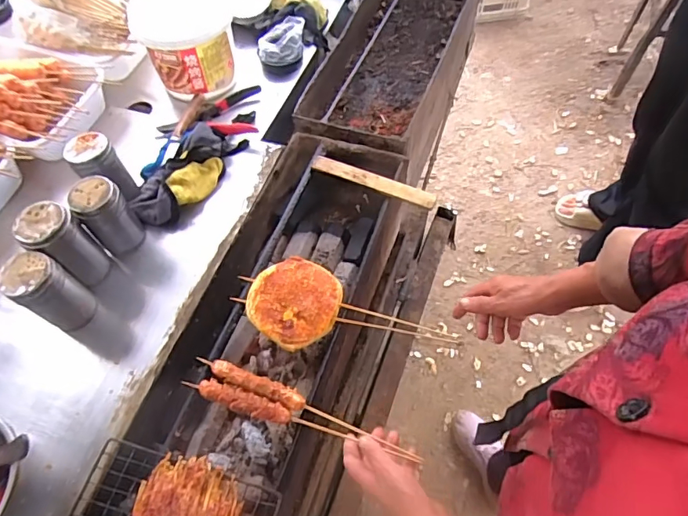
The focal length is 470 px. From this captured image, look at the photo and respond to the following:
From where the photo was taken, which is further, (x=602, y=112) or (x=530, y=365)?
(x=602, y=112)

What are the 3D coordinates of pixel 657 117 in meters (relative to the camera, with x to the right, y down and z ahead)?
(0.794, -0.356, 1.193)

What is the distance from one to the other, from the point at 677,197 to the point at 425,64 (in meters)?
0.649

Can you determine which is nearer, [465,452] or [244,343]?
[244,343]

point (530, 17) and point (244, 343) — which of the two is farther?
point (530, 17)

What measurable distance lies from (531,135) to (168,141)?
140.5cm

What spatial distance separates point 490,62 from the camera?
6.382 feet

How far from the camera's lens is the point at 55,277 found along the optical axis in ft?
1.906

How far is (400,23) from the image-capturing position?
1013 millimetres

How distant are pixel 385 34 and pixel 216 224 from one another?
555 millimetres

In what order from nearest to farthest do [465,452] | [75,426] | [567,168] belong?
[75,426]
[465,452]
[567,168]

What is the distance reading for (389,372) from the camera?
841 millimetres

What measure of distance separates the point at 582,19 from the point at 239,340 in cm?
212.1

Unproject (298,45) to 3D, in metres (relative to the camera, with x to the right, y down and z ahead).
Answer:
(-0.084, -0.391, 0.870)

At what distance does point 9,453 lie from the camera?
0.503 m

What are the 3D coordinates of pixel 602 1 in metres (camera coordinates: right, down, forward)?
(1.137, -1.126, 2.070)

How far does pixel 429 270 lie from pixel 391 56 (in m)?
0.445

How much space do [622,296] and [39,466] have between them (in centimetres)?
68.3

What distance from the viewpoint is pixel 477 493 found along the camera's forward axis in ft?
3.882

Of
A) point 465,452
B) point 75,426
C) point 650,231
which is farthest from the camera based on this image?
point 465,452

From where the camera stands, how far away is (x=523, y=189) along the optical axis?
1.639 metres

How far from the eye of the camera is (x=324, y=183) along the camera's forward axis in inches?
31.89

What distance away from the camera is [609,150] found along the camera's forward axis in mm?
1648
